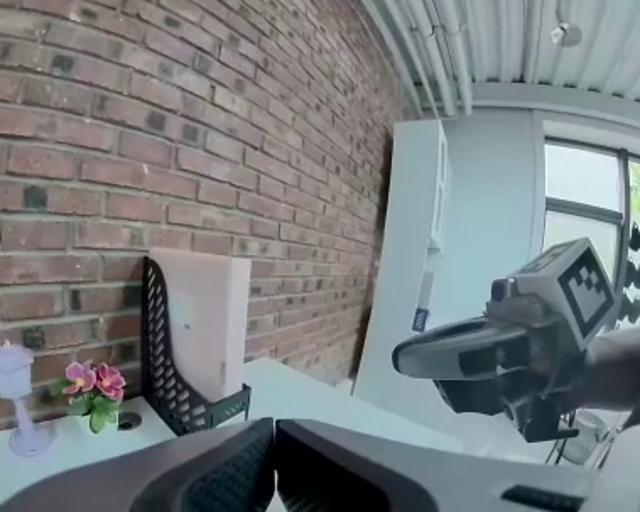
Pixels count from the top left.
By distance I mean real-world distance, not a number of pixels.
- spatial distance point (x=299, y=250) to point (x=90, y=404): 73 cm
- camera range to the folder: 33 cm
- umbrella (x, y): umbrella not found
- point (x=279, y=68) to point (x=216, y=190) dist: 45 cm
